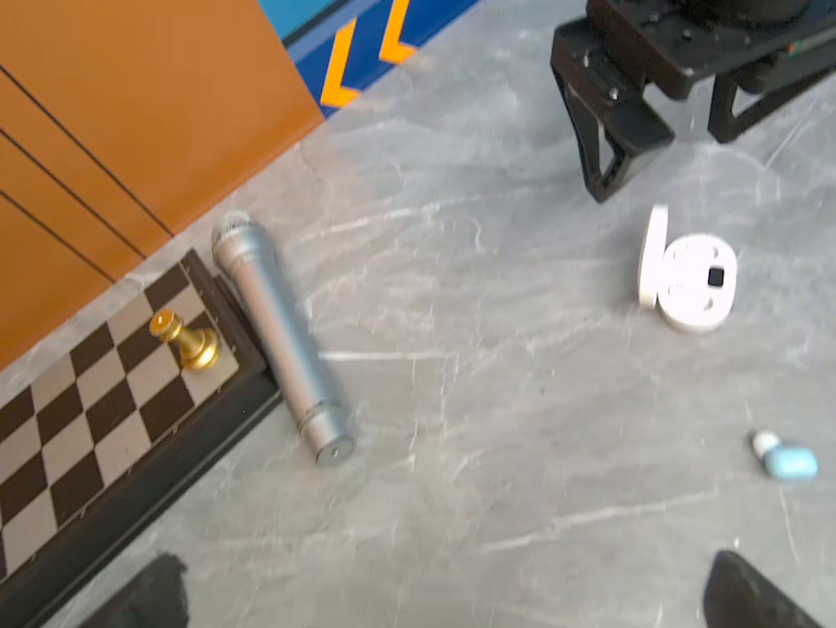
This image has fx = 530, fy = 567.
To extend this photo's scene beyond the light blue earbud at 788,462, continuing away from the gripper, should I add canvas on the right or left edge?
=> right
Sweeping the gripper from the image's right edge toward its left edge, which object does it meet first, the microphone or the light blue earbud at 788,462?
=> the light blue earbud
Suppose a camera move to centre the white case at 692,295 is too small. Which side of centre will the white case at 692,295 still be on, left or right?
=> right
